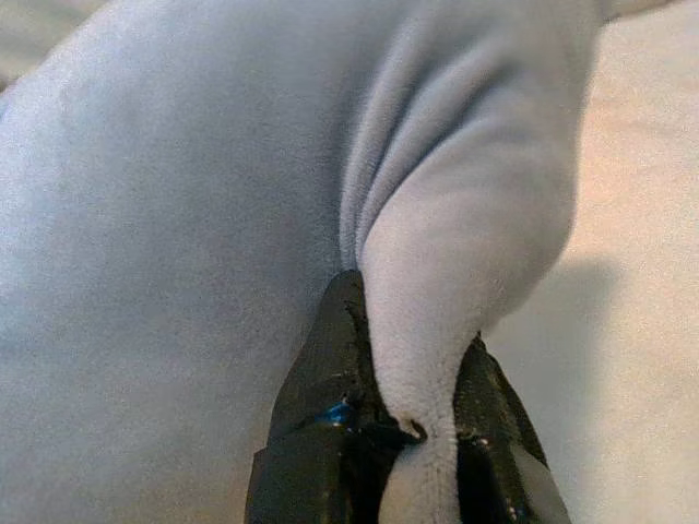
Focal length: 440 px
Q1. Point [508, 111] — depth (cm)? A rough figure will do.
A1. Around 10 cm.

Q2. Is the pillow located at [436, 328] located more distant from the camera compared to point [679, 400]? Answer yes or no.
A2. no

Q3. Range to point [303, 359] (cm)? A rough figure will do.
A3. About 7 cm from the camera.

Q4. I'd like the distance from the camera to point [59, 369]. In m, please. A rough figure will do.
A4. Looks like 0.09 m.

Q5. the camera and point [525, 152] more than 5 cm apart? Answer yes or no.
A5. yes

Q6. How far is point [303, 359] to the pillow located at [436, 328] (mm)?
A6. Close to 21 mm.

